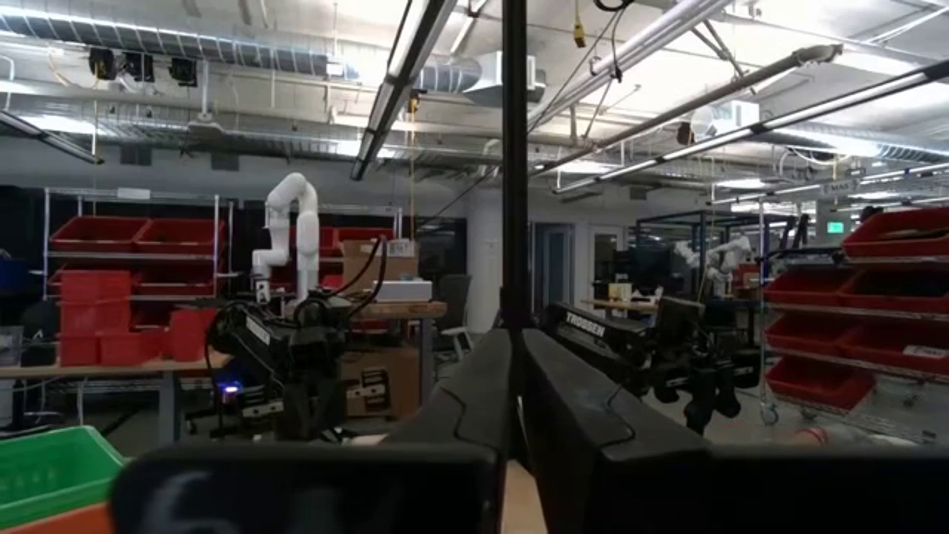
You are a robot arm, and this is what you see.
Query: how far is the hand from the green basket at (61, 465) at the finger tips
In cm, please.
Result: 35.1 cm
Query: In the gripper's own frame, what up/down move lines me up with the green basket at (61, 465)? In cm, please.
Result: down by 16.3 cm
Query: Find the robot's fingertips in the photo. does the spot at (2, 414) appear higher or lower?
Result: lower
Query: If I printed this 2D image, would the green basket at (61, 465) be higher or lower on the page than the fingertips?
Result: lower
